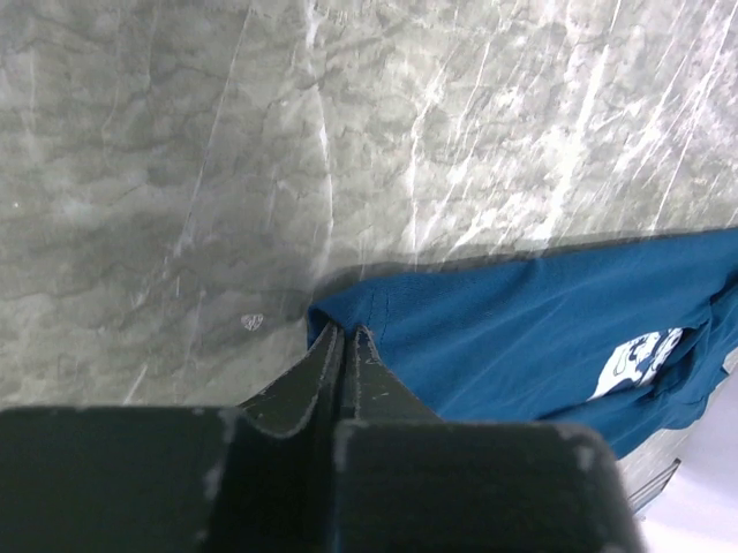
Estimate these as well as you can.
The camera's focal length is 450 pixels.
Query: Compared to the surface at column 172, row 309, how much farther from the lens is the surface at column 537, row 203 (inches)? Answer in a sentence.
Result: Seen from the camera, the surface at column 537, row 203 lies further off than the surface at column 172, row 309 by about 2.8 inches.
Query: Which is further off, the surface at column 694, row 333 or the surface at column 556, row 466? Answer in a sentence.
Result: In this photo, of the surface at column 694, row 333 and the surface at column 556, row 466, the more distant one is the surface at column 694, row 333.
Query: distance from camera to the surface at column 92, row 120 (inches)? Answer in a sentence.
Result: From where the picture was taken, the surface at column 92, row 120 is about 3.9 inches away.
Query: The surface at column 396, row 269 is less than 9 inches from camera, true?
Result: Yes
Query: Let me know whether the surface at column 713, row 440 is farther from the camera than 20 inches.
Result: Yes
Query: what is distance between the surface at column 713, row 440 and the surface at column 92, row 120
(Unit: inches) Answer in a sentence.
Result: Between the surface at column 713, row 440 and the surface at column 92, row 120, the distance is 37.5 inches.
